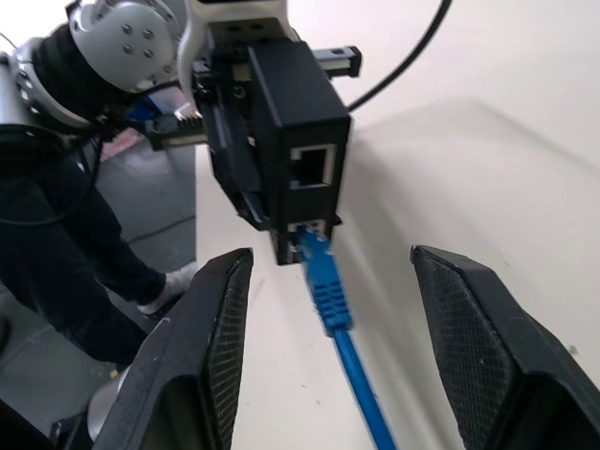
Comparing the spot at x=565, y=152 and the spot at x=28, y=116, the smaller distance from the camera belongs to the spot at x=565, y=152.
Of the spot at x=373, y=315 and the spot at x=298, y=141, the one in front from the camera's view is the spot at x=298, y=141.
The depth of the spot at x=365, y=171 is 25 centimetres.
The picture puts the spot at x=261, y=293 at a depth of 21 centimetres.
The estimated distance from the spot at x=373, y=315 to the spot at x=28, y=116 is 25 centimetres.
Seen from the camera, the spot at x=300, y=239 lies at a depth of 12 centimetres.
